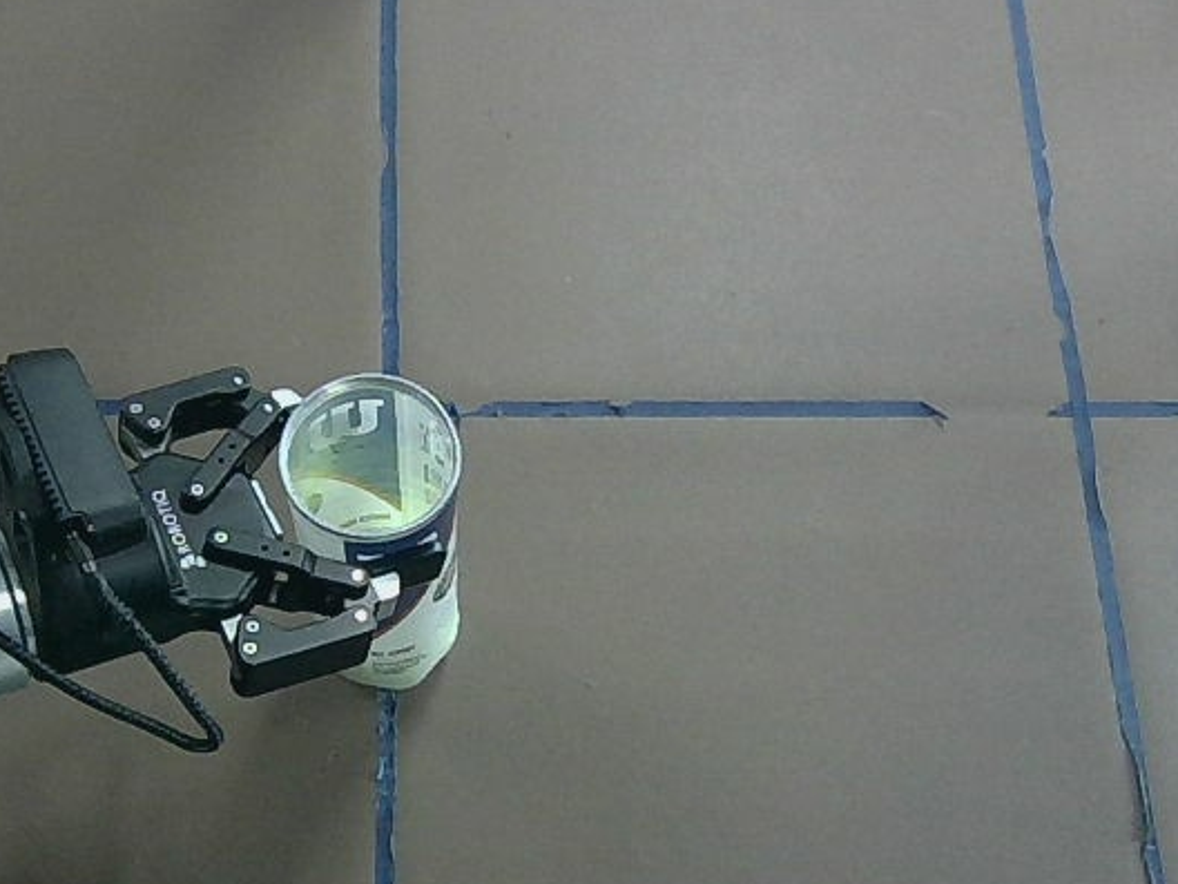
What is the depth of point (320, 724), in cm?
83.0
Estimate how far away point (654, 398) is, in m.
0.900
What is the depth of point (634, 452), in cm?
89.1
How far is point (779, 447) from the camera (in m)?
0.892
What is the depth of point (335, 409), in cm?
69.2
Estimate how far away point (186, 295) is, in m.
0.927
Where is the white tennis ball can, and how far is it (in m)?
(373, 463), 0.740 m
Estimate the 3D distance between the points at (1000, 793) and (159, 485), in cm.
47.3
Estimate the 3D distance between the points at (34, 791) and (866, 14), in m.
0.701
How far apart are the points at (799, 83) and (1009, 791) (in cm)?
45.9
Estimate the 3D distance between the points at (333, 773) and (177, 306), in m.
0.301
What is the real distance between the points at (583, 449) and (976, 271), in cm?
26.6
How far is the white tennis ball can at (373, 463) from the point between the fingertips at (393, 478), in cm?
5.6
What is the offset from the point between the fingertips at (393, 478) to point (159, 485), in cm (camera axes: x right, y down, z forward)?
-9.6, 0.6, -3.8
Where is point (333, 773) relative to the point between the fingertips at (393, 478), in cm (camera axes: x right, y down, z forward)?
-3.4, 14.5, 13.6
